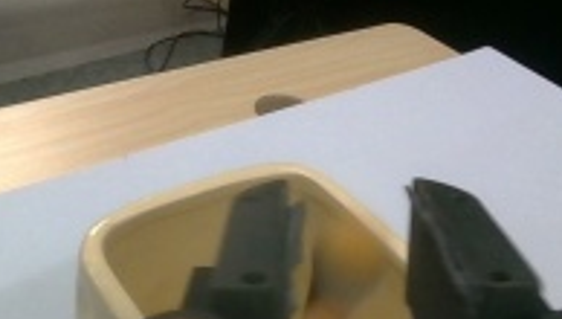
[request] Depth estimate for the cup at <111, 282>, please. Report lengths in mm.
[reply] About 142 mm
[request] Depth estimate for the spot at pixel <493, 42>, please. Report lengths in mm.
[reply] About 1190 mm
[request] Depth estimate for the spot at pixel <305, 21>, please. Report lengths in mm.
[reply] About 1561 mm
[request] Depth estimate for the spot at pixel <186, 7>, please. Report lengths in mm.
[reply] About 2055 mm
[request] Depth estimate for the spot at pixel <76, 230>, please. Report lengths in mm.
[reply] About 304 mm
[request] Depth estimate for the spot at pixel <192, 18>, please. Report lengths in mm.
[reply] About 2063 mm
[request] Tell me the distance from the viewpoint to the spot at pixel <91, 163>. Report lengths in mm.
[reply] About 377 mm
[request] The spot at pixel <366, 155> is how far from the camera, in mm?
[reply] About 411 mm
